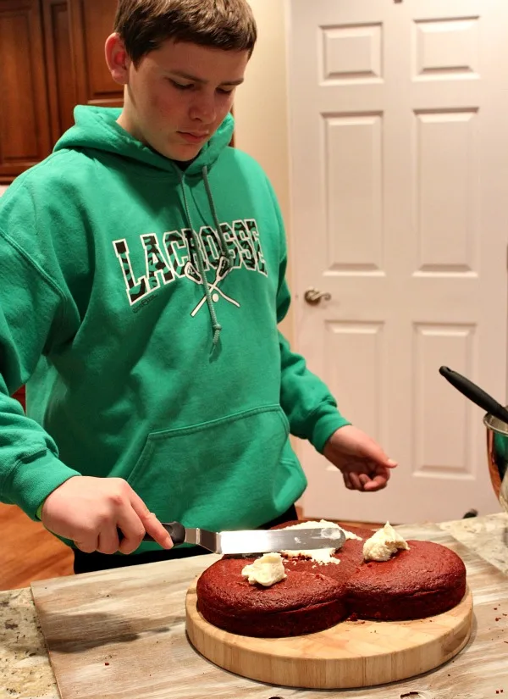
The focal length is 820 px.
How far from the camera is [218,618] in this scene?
0.97m

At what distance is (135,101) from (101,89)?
7.95ft

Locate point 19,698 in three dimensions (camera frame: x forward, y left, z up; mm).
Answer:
(902, 257, -382)

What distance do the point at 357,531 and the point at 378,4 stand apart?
8.01ft

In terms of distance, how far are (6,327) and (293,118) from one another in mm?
2392

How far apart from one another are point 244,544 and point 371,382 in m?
2.33

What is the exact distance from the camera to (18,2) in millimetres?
3787

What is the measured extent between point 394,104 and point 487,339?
0.96m

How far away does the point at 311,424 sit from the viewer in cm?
143

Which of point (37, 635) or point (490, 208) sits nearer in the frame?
point (37, 635)

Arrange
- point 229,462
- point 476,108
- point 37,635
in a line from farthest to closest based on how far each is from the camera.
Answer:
point 476,108, point 229,462, point 37,635

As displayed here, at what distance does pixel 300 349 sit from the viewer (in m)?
3.38

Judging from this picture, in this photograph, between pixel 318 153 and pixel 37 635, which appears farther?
pixel 318 153

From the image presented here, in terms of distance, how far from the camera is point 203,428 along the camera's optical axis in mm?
1231

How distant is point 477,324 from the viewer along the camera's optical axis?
10.5 feet

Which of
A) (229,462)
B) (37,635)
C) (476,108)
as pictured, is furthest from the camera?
(476,108)

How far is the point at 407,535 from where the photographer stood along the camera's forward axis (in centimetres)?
131

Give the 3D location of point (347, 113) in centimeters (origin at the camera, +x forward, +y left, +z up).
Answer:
(317, -36, 91)

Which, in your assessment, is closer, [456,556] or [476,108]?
[456,556]

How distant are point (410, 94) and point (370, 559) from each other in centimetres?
241

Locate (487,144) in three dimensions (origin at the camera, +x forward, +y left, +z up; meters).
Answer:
(3.06, -0.87, 0.76)

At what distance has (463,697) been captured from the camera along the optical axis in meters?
0.87

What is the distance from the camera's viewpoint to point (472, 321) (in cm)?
320
